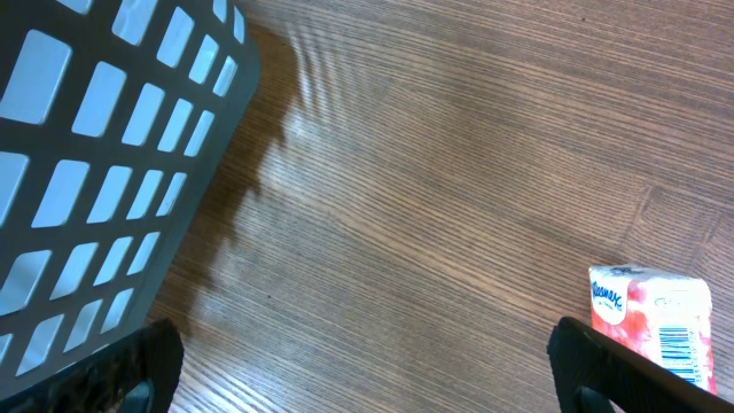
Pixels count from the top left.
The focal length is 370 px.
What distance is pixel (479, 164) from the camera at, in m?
0.23 metres
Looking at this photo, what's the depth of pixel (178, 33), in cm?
15 centimetres
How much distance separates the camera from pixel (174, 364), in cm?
9 centimetres
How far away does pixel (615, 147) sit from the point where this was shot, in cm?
22 centimetres
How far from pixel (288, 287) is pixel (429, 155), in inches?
5 inches
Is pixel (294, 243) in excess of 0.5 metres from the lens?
No
